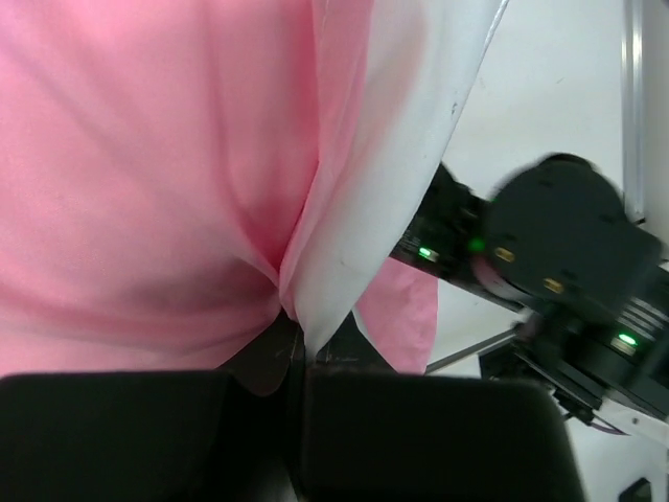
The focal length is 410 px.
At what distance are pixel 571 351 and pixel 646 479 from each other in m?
0.85

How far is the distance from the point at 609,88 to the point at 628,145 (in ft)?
0.32

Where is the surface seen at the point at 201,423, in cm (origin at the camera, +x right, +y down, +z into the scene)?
(-1.2, 1.5, 3.7)

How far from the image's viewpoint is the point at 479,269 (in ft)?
0.63

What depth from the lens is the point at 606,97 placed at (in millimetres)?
556

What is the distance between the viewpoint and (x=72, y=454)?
0.03 metres

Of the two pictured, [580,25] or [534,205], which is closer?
[534,205]

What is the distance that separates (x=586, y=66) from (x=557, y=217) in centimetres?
49.5

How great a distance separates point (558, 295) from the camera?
0.16 meters

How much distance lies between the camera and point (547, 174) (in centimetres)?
17.0

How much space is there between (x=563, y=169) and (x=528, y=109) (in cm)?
40.7

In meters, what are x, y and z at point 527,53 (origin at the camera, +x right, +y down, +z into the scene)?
(0.236, -0.246, 0.498)

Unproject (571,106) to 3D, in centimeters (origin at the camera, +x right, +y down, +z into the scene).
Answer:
(31.4, -19.7, 53.9)

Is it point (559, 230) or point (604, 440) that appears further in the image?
point (604, 440)

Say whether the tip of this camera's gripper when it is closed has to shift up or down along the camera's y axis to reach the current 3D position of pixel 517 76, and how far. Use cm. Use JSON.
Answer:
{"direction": "up", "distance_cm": 23.6}

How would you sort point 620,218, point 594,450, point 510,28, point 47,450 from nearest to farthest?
point 47,450, point 620,218, point 510,28, point 594,450

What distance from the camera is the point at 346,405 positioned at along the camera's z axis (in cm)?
3.2

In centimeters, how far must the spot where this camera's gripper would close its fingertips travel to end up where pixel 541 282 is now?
9.1

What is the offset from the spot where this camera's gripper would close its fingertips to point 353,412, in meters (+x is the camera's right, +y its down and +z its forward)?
(0.008, -0.004, -0.117)

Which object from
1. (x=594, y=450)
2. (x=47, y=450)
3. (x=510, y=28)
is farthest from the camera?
(x=594, y=450)

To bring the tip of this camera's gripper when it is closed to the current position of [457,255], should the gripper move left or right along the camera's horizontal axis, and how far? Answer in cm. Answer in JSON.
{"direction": "right", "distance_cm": 7.7}

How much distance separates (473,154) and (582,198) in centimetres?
35.6

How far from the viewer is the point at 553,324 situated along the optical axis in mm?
216

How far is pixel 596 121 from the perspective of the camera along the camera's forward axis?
559mm

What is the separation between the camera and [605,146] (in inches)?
22.64

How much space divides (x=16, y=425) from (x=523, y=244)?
0.17 m

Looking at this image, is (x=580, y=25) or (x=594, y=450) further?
(x=594, y=450)
